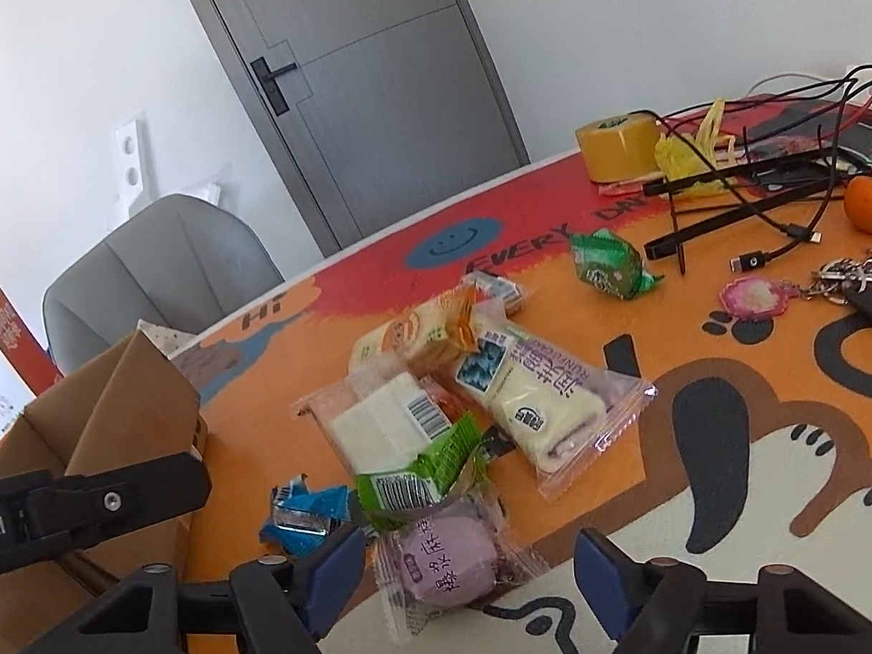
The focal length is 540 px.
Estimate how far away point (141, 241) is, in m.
0.881
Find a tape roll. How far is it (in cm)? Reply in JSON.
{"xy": [617, 146], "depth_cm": 42.9}
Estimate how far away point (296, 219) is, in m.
1.828
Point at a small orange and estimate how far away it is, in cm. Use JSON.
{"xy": [871, 204], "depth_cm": 25.6}
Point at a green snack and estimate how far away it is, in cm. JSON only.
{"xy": [609, 263], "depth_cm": 28.8}
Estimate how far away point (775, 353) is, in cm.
23.6
